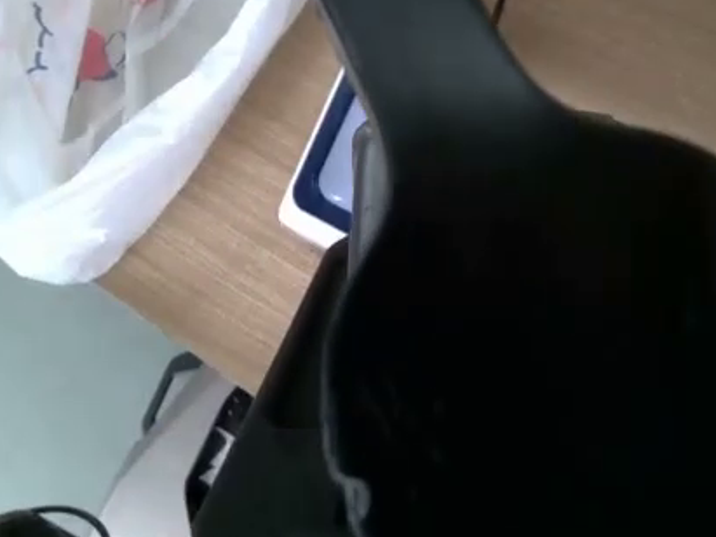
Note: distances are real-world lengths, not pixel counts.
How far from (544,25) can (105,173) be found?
0.27 m

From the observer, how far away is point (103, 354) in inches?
49.71

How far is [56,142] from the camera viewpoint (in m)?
0.40

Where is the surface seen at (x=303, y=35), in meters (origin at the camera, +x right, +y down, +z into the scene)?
(-0.035, -0.157, 0.395)

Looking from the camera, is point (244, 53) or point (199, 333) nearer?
point (244, 53)

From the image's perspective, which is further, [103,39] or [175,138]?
[103,39]

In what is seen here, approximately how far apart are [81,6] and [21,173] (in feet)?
0.39

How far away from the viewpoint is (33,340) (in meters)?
1.31

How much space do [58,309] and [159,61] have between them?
105.5 cm

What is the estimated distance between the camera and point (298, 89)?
0.39 m

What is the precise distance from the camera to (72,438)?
1.25 metres

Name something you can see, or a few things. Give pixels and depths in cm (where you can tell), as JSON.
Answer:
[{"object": "scanner", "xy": [324, 176], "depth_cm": 31.3}, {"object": "bag", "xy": [77, 112], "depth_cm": 41.7}, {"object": "black container", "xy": [600, 354]}]

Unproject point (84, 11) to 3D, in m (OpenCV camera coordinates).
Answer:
(-0.181, -0.172, 0.402)

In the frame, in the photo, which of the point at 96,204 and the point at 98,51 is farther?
the point at 98,51

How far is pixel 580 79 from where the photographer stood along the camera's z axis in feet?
1.11

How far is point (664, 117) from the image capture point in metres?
0.32

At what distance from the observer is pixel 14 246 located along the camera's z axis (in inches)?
13.28

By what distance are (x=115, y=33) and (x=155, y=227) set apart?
13.8 cm
